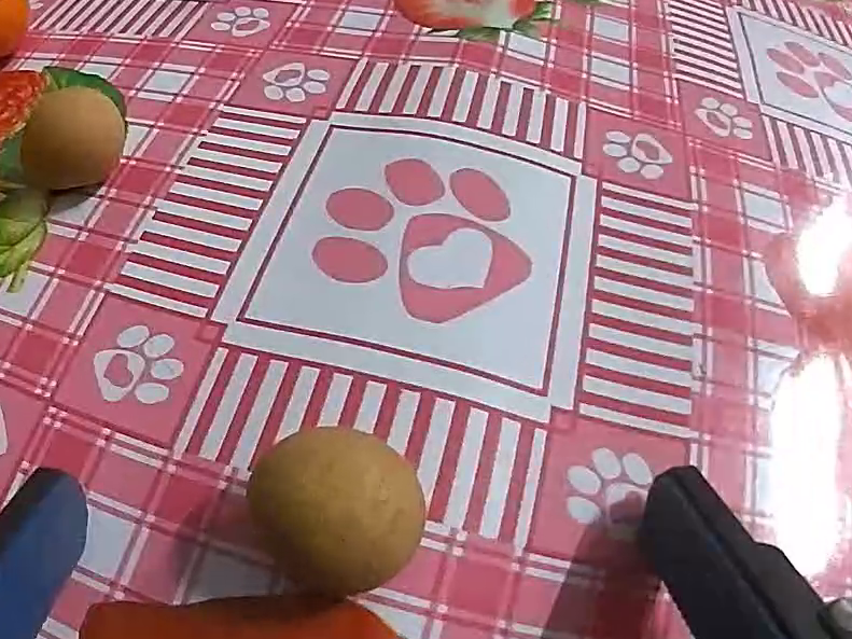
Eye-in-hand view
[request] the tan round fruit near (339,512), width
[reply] 2.4 centimetres
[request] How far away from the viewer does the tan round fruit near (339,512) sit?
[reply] 8.8 centimetres
